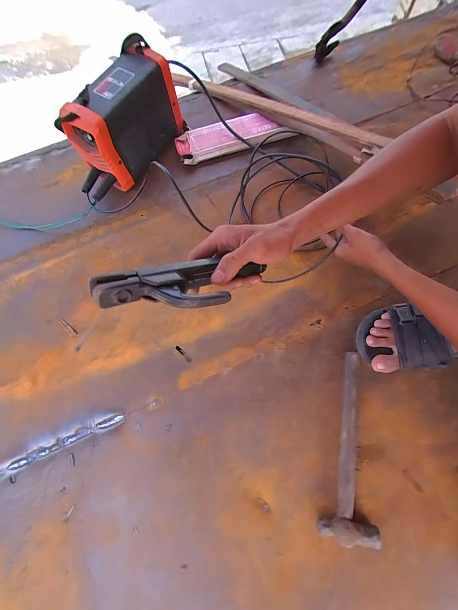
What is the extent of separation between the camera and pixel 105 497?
434 millimetres

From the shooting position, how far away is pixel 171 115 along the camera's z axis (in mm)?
582

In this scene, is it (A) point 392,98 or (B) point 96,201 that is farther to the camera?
(A) point 392,98

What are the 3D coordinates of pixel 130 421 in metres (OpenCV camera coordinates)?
(-0.175, 0.209, 0.463)

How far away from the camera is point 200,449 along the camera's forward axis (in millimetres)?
449

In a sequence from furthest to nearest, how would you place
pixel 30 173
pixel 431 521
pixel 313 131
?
pixel 30 173 → pixel 313 131 → pixel 431 521

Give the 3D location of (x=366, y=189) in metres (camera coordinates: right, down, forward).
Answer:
(0.166, -0.139, 0.298)

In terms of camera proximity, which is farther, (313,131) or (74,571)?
(313,131)

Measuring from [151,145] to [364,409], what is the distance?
72.7cm

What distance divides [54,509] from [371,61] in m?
1.307

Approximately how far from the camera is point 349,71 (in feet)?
2.319

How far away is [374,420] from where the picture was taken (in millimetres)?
454

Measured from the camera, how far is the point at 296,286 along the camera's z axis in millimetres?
529

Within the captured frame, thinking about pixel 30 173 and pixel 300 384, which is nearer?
pixel 300 384

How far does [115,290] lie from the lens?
0.219 meters

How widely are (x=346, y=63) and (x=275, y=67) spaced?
0.679 ft

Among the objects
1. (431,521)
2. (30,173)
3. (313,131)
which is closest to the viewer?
(431,521)

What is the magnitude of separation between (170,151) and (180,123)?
2.66 inches

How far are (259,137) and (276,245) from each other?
18.85 inches

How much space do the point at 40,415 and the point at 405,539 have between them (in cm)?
64.7

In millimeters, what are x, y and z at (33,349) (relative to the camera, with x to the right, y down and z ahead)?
(-390, 88, 513)

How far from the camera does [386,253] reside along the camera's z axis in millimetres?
398

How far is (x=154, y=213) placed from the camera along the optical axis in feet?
1.957
